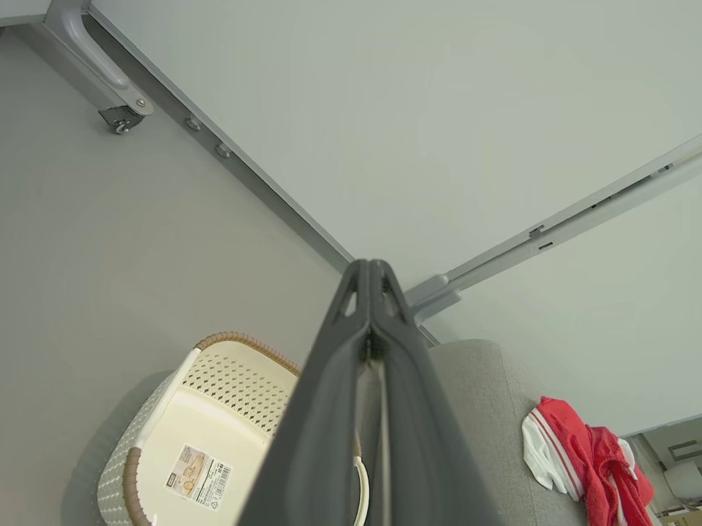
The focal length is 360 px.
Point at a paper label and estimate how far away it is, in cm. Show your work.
Position in the image: (199, 475)
Opposite edges: (174, 465), (224, 491)
Apparent size = √((224 − 174)² + (491 − 465)²) = 56 px
Real size ≈ 7.9 cm
Distance = focal length × real size ÷ apparent size = 360 × 7.9 ÷ 56 = 50.8 cm
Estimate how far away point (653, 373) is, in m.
1.06
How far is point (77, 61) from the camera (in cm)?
59.0
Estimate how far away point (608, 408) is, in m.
1.18
